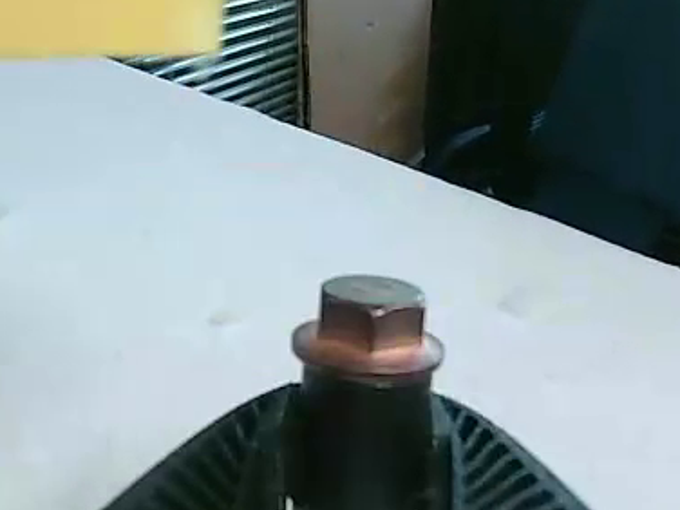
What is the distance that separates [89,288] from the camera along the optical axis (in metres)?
0.364

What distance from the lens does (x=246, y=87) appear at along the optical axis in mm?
1401

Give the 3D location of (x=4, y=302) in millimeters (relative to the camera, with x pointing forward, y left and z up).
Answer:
(346, 139, -20)

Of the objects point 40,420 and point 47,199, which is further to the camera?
point 47,199

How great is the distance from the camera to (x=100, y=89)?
562 millimetres

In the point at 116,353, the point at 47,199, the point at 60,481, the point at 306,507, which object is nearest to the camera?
the point at 306,507

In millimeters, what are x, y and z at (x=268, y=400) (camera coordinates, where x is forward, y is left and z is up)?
(128, 11, -23)

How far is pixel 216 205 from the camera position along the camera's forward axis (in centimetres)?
44.6

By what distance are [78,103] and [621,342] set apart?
36.4cm

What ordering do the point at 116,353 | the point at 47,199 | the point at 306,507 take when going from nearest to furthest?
the point at 306,507 → the point at 116,353 → the point at 47,199

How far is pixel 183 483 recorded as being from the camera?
0.104 metres

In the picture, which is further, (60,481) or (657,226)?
(657,226)

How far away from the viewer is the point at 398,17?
1679mm

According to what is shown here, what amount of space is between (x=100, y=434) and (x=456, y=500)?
0.216 metres

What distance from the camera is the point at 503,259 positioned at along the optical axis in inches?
17.39

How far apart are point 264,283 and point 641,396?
0.179 meters

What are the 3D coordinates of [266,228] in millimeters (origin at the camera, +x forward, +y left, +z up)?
(432, 38, 14)

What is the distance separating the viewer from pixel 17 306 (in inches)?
13.63

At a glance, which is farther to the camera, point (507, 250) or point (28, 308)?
point (507, 250)

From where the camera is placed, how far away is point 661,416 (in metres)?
0.344

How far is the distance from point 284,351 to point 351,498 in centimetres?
22.9

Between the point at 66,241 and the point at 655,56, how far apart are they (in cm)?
34.0

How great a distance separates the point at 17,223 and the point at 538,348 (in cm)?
25.5
